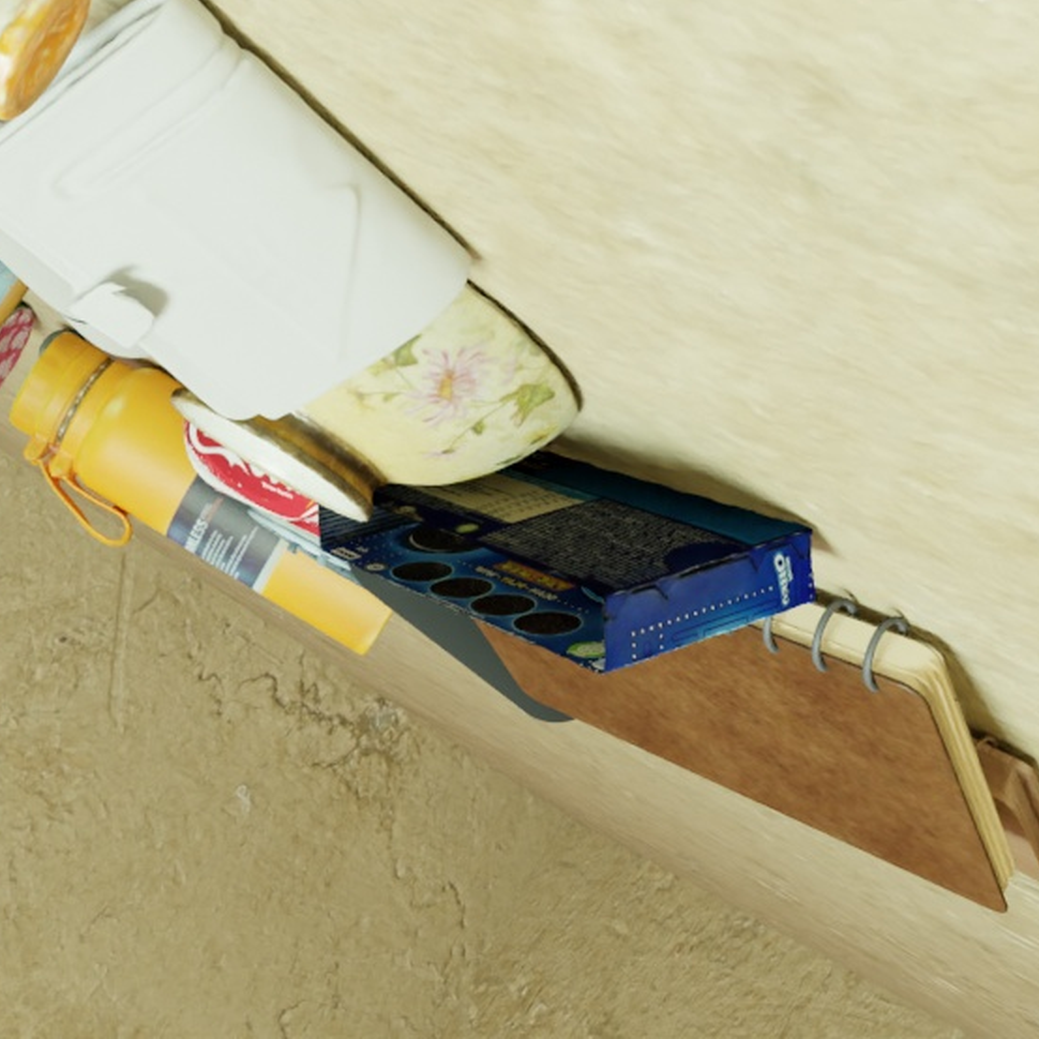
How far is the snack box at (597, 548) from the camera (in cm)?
54.1
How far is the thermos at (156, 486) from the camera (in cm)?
93.2
